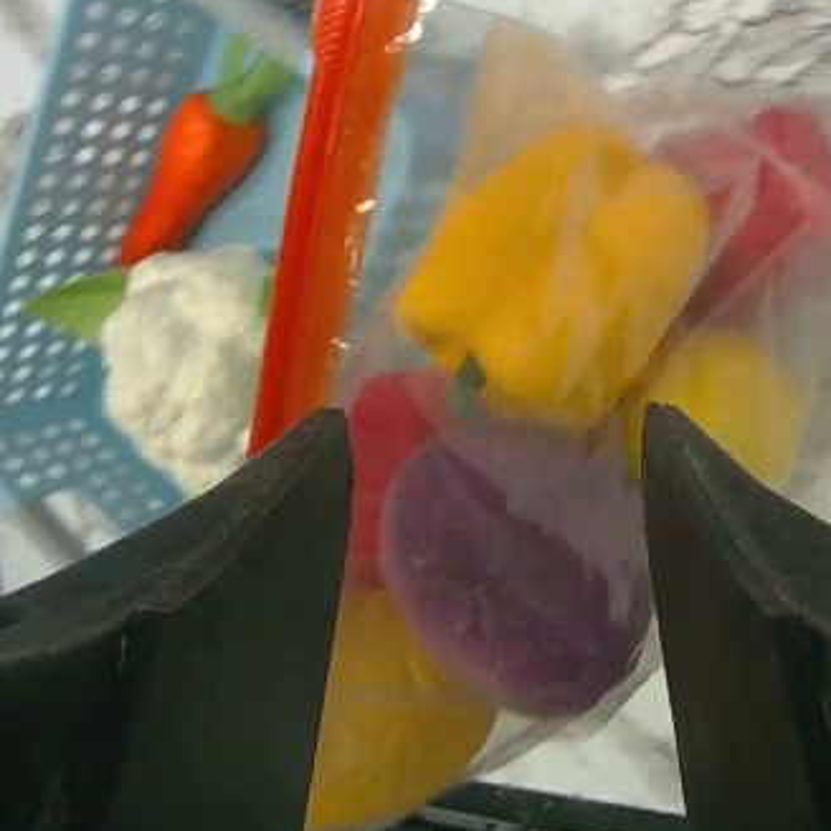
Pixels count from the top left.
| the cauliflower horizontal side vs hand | Left |
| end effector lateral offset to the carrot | 5.7 inches left |
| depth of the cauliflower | 17.2 inches |
